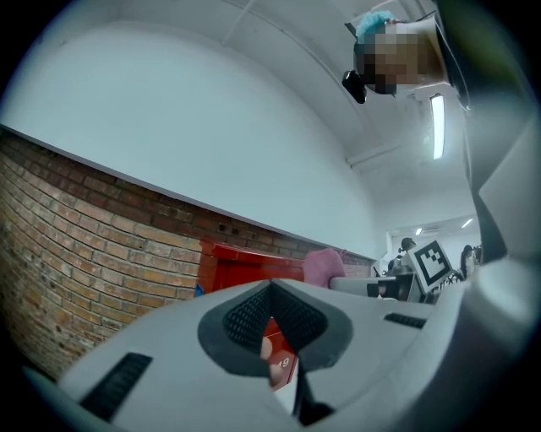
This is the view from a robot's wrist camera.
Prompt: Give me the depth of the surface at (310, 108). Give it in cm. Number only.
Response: 138.6

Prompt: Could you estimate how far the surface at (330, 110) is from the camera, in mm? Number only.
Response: 1362

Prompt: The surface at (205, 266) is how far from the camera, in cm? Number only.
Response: 28.8

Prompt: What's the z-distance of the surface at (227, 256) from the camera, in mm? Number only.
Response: 232

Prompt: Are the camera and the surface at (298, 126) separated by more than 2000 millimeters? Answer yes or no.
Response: no

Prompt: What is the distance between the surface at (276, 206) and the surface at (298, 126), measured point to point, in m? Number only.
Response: 0.888

